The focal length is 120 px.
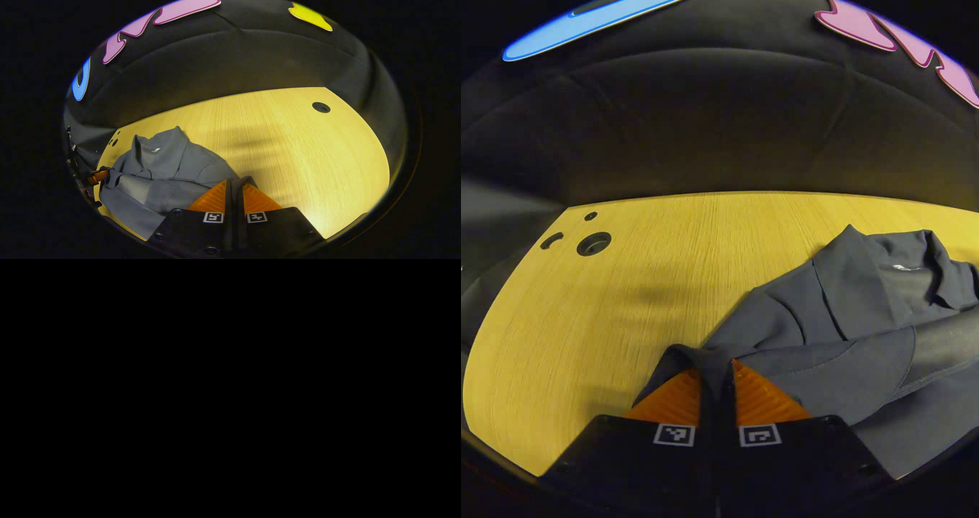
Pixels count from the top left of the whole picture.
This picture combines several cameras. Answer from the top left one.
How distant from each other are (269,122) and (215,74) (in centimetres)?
19.4

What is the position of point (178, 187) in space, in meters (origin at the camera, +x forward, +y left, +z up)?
(0.163, 0.090, -0.106)

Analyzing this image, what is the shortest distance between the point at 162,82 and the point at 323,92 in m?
0.51

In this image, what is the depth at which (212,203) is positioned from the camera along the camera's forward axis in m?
0.09

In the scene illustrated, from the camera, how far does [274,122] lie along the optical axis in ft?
0.77

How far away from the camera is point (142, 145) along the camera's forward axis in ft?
0.84

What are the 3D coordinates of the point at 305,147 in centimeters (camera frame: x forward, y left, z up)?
(17.2, -13.1, -2.9)

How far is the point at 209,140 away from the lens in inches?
9.46

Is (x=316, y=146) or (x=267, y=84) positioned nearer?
(x=316, y=146)

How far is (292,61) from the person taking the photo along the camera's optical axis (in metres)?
0.23

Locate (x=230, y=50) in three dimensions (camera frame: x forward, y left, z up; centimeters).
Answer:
(20.2, 0.2, 21.3)

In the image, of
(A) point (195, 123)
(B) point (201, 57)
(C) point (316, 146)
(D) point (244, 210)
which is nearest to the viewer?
(D) point (244, 210)

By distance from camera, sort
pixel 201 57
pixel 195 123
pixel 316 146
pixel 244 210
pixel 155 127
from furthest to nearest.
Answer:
pixel 155 127, pixel 195 123, pixel 201 57, pixel 316 146, pixel 244 210

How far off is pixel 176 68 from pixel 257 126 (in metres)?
0.26

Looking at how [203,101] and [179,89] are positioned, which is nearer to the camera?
[179,89]

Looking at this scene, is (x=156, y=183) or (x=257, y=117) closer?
(x=156, y=183)

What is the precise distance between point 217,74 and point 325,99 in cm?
33.2

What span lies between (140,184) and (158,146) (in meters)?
0.12

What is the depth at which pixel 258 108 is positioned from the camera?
0.28m

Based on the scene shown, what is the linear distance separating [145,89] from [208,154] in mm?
299

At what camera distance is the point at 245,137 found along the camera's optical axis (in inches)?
8.82

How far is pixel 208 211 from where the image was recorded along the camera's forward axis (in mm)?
74

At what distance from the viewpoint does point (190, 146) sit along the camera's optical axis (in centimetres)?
22.3
